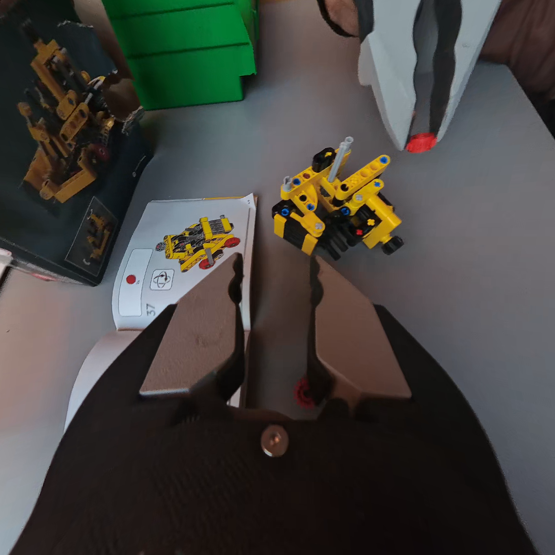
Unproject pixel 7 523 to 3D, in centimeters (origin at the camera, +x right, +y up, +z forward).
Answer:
(-15.8, -14.4, 13.7)

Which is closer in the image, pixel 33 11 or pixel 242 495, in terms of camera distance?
pixel 242 495

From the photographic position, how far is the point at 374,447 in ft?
0.16

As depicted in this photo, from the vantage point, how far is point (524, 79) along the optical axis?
25.0 cm

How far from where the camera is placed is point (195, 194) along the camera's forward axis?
215 millimetres

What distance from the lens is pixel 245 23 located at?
213mm

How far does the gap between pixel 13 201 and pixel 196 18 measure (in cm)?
19.7

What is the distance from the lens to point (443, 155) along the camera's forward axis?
0.21 m

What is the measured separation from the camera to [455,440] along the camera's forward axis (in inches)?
2.10

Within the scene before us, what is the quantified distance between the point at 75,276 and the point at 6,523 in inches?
5.87

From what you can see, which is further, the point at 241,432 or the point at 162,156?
the point at 162,156

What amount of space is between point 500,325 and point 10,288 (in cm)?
37.4

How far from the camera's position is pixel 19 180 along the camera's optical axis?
0.408 ft

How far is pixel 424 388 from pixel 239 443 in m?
0.05

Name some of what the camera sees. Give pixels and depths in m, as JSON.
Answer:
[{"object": "instruction booklet", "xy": [186, 249], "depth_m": 0.182}, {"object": "dark box", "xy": [60, 150], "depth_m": 0.145}]

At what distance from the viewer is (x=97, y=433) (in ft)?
0.18

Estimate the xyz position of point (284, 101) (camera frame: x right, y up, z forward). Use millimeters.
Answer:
(8, 189, 251)

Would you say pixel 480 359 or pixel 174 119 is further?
pixel 174 119
